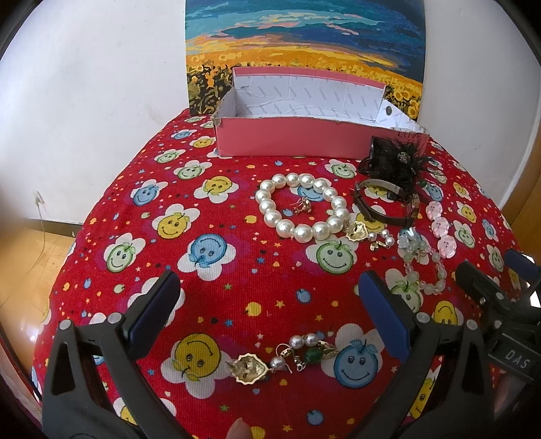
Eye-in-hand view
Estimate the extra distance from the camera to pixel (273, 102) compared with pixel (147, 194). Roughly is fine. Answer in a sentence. Relative to the camera, pixel (273, 102) is deeper than pixel (147, 194) by 15 cm.
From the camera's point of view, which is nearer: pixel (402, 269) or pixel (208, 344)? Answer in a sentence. In this photo, of pixel (402, 269) and pixel (208, 344), the one closer to the camera is pixel (208, 344).
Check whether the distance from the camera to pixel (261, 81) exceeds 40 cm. No
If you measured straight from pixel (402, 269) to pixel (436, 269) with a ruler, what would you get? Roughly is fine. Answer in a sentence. distance from pixel (402, 269) to pixel (436, 269) is roughly 4 cm
